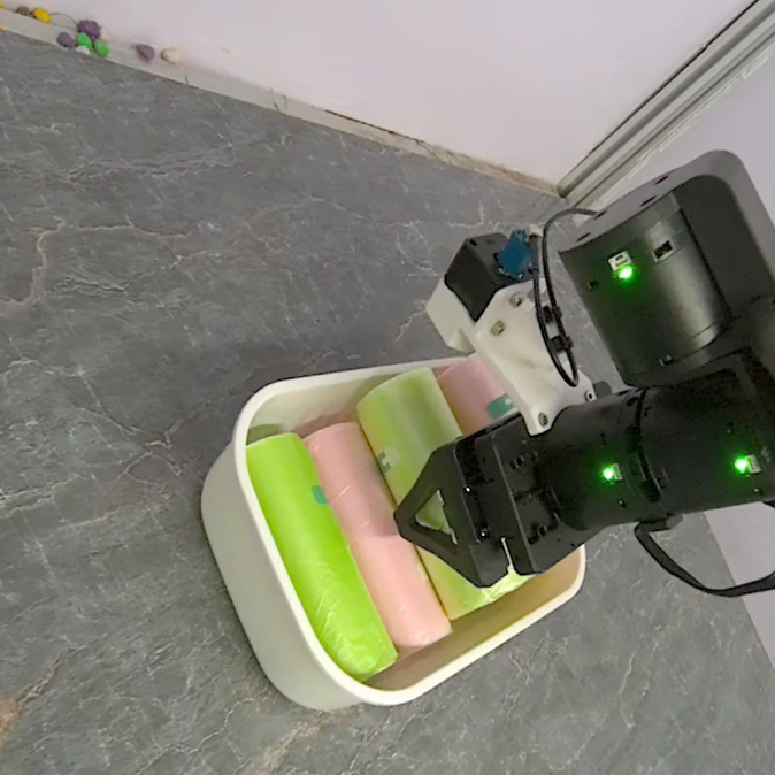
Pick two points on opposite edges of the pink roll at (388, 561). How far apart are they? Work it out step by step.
Actual span ≈ 12.4 cm
Edge pixels: (326, 427), (426, 644)
Span in the image = √((426 - 326)² + (644 - 427)²) = 239 px
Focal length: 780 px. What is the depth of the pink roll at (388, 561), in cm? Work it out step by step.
Depth = focal length · actual span / span in the image = 780 · 12.4 / 239 = 40.5 cm
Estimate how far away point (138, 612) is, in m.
0.37
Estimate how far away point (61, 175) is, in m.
0.44
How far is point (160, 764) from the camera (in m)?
0.35
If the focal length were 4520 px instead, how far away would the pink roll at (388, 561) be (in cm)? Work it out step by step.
Depth = focal length · actual span / span in the image = 4520 · 12.4 / 239 = 234.5 cm
